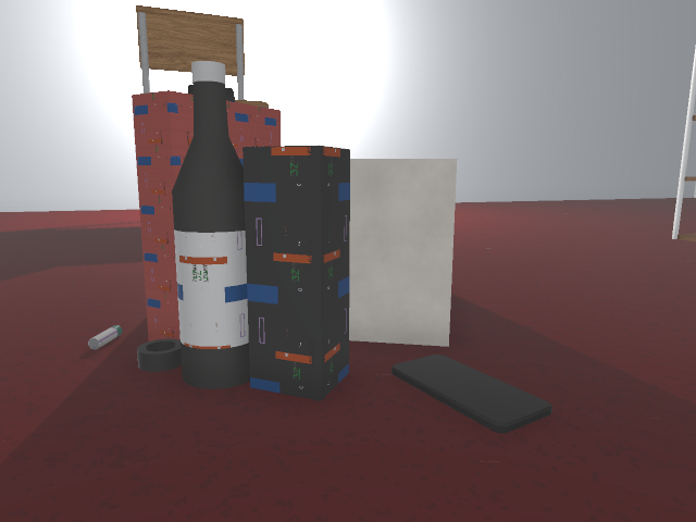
93 cm: is the bottle at (211, 244) farther than that from the camera? (yes/no)
Answer:
No.
What depth would a depth sensor at the camera report for the battery at (104, 337)?
Answer:
57.8 cm.
Let me know the depth of the phone at (473, 393).
Answer:
44.2 cm.
